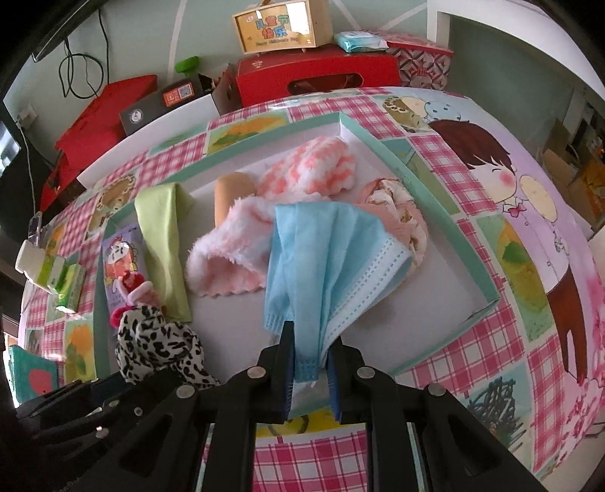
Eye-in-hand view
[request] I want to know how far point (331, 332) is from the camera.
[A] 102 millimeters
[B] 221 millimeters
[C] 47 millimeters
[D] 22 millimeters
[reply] A
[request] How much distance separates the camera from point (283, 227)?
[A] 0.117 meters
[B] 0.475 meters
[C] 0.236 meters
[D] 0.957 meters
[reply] A
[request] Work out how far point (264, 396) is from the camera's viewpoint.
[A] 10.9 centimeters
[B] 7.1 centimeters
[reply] B
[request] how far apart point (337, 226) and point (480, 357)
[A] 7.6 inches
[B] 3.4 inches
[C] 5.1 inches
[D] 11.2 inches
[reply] C
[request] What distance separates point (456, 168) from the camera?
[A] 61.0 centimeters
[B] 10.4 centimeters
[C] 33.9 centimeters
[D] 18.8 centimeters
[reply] D
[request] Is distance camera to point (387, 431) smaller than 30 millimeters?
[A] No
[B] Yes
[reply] A
